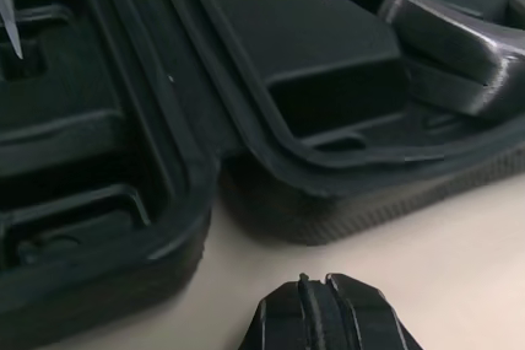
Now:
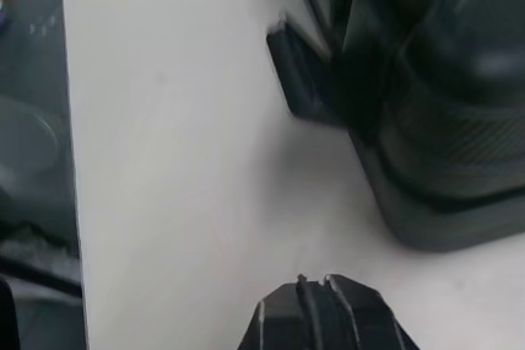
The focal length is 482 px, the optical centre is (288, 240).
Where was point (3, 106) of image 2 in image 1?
out of view
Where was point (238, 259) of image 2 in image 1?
out of view
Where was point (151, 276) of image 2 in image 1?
out of view
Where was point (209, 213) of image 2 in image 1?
out of view
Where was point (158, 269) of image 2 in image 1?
out of view
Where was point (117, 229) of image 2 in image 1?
out of view
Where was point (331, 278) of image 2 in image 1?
on the gripper
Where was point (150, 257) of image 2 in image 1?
out of view
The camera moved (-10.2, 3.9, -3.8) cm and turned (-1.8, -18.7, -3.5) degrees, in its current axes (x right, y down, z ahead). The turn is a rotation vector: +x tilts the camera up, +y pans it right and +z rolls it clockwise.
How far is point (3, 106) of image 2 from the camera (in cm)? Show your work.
Same point in image 1: out of view, so can't triangulate
Depth by eye: about 34.1 cm
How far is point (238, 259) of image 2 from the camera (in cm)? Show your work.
Same point in image 1: out of view, so can't triangulate
Depth by eye: about 12.8 cm
